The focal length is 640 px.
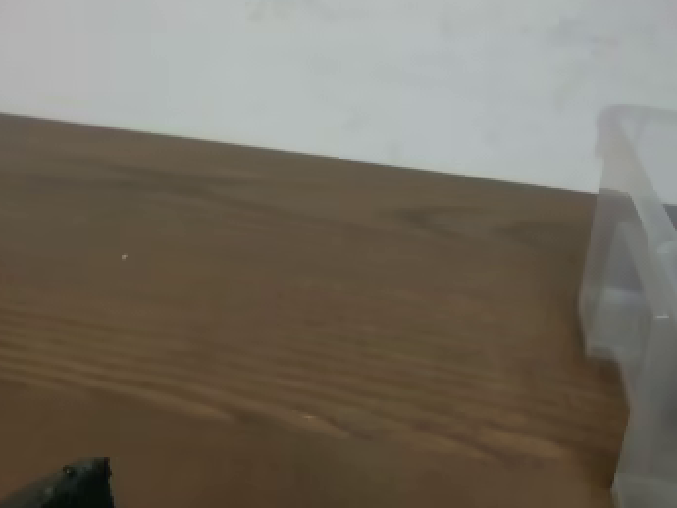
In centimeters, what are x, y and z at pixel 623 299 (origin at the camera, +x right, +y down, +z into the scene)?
(15.7, 2.5, 33.6)

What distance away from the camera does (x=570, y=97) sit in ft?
1.805

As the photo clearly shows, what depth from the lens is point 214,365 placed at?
36.6 cm

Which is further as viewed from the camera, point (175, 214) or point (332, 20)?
point (332, 20)

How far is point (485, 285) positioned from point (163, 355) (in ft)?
0.723

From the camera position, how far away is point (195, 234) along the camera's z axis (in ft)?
1.609

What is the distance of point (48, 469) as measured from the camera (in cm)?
30.2

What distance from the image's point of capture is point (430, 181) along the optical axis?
59.4cm

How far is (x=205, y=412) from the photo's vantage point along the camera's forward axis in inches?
13.16

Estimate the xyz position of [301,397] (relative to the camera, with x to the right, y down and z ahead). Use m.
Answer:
(-0.019, 0.077, 0.346)

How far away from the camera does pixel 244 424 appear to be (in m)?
0.328

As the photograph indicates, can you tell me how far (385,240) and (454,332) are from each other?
0.119m

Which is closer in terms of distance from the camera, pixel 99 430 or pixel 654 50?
pixel 99 430

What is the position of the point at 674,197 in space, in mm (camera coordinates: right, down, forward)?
(218, -37, 393)

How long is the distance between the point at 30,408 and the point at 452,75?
16.44 inches

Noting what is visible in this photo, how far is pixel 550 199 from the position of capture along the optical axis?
575 millimetres

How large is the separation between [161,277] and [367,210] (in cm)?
18.0

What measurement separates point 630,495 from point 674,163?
0.720 ft

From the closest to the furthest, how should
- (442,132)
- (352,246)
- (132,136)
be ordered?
(352,246)
(442,132)
(132,136)

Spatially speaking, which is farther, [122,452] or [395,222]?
[395,222]

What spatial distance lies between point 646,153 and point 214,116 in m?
0.407

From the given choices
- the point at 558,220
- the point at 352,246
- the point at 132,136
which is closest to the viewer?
the point at 352,246

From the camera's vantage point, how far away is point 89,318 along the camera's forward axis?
1.307 feet
